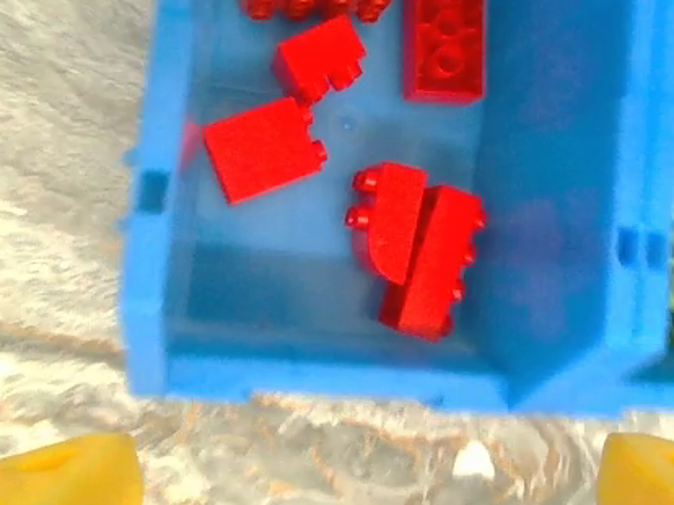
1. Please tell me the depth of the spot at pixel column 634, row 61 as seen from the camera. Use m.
0.192 metres
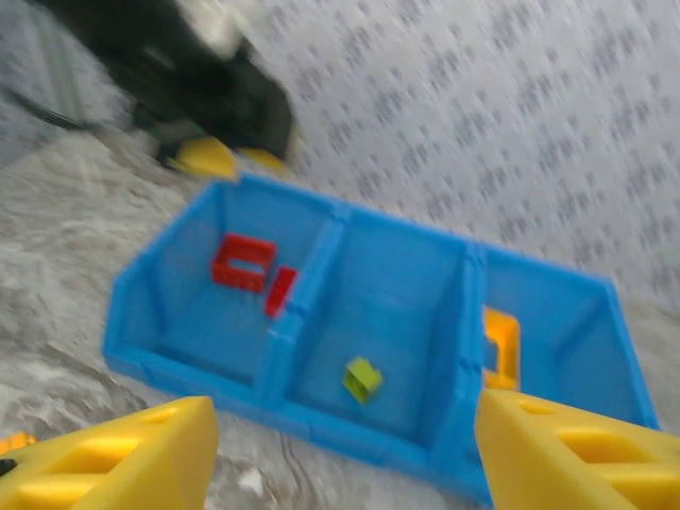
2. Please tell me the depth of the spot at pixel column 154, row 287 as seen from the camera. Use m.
0.394 metres
